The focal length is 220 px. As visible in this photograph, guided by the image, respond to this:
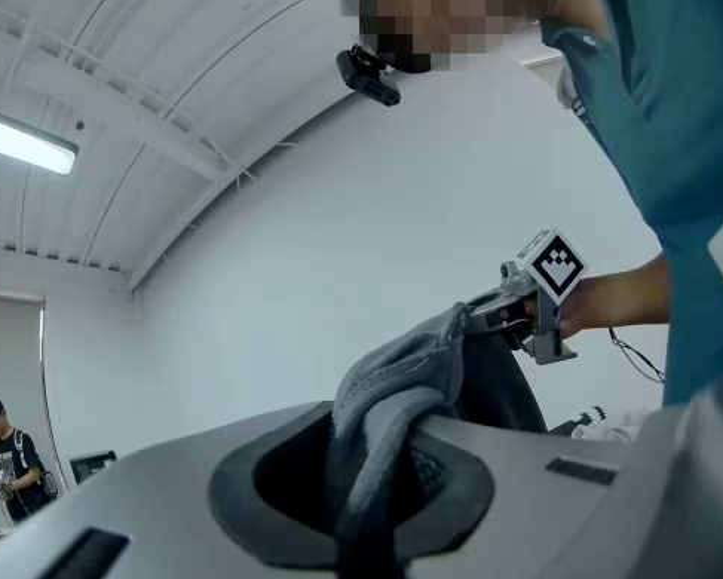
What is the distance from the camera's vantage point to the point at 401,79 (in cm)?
109.7

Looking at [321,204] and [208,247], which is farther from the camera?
[208,247]

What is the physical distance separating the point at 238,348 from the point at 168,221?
4.481 ft

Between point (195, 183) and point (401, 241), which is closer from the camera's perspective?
point (401, 241)

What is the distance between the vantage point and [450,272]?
3.118 ft

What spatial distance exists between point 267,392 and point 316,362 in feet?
1.306

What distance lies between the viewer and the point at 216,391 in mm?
1336

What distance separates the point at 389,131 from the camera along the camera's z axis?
1.089 meters

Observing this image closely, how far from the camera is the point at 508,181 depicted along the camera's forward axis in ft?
2.930

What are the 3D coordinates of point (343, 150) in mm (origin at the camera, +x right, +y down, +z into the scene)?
(-89, -801, 1166)

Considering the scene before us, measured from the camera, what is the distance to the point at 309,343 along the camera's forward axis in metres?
1.140

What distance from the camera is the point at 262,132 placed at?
3.898 feet

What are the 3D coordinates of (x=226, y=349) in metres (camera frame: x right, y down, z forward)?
(-0.898, 0.413, 1.322)

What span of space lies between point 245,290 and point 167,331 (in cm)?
110.3

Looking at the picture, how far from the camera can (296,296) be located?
3.889 ft

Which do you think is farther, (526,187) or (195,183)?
(195,183)

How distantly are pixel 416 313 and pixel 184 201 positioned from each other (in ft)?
6.382

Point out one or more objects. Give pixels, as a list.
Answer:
- cloth [383, 409]
